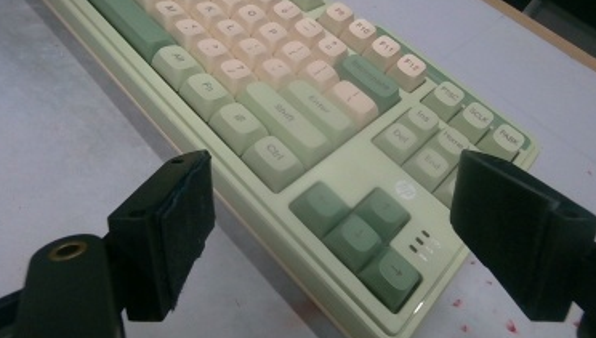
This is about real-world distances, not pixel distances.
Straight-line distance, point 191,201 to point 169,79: 0.104 meters.
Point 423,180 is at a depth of 0.162 meters.
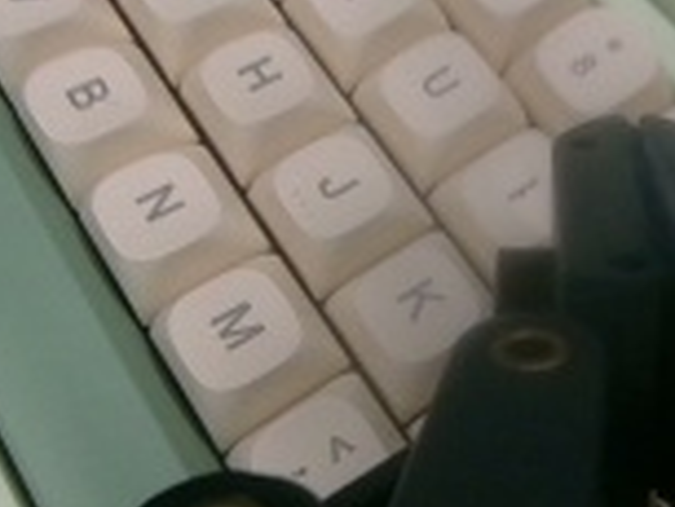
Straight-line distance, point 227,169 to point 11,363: 0.034 meters.
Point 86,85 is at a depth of 0.131 meters.
